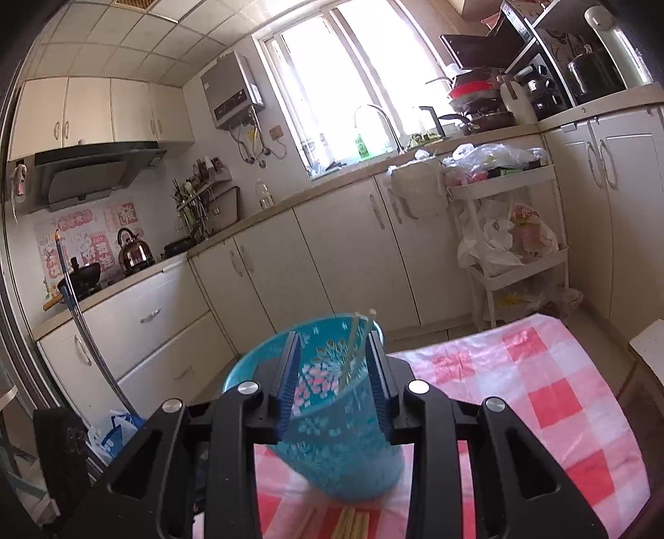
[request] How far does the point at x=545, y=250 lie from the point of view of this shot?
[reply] ~634 mm
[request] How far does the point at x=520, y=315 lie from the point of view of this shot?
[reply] ~690 mm
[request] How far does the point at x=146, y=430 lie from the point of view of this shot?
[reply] ~49 mm
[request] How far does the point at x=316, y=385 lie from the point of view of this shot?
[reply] ~224 mm
